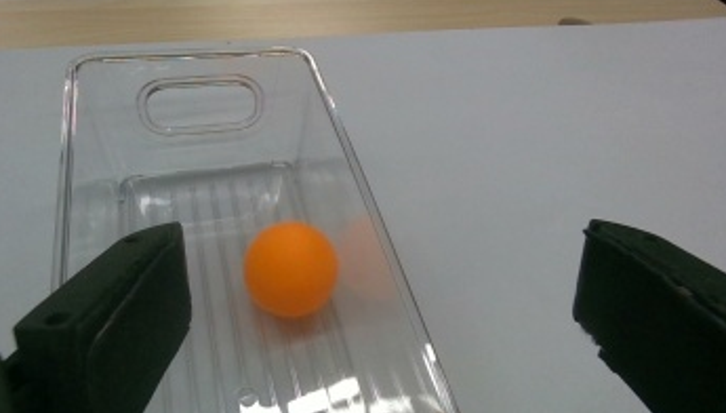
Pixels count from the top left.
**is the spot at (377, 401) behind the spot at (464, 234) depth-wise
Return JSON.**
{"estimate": false}

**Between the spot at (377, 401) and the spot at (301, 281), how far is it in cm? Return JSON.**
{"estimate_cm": 6.1}

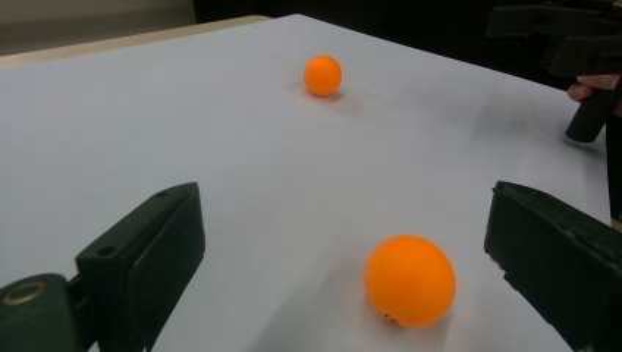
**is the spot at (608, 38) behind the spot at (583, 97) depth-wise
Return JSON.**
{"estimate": false}

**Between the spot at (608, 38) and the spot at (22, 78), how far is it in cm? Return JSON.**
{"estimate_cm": 45.6}

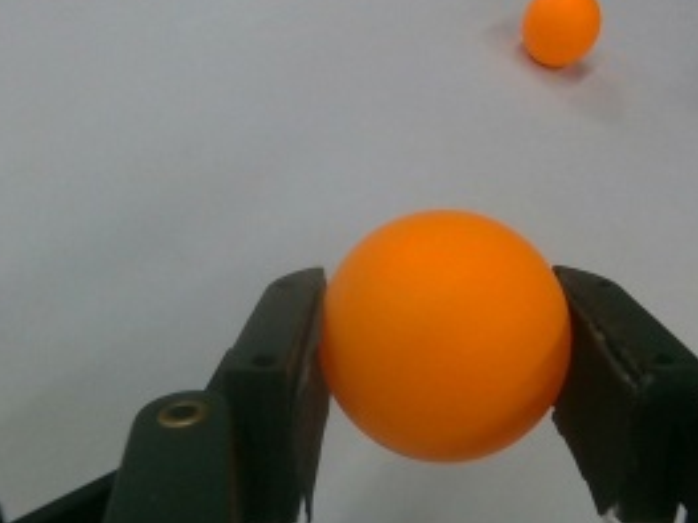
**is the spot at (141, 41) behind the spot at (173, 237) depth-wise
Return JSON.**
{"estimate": true}

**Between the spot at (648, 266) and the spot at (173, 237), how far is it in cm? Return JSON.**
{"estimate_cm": 18.8}

